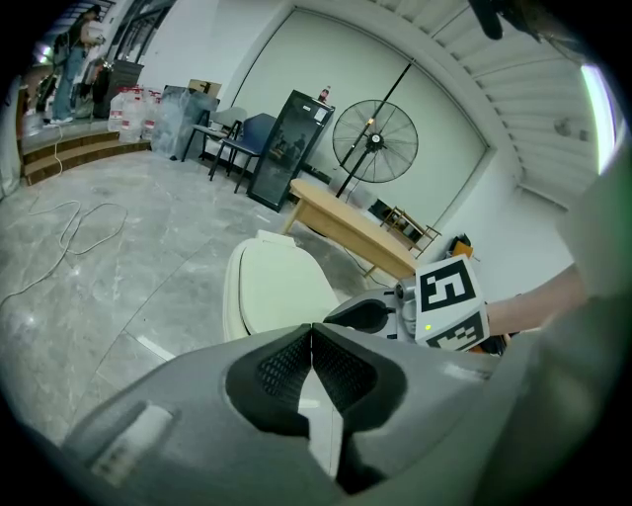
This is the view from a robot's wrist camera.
Point to a black cabinet, then give the depth in meters. (290, 147), 1.115 meters
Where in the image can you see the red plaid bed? not visible
how far the point at (376, 244) from the standing fan @ (375, 143) 1.076 meters
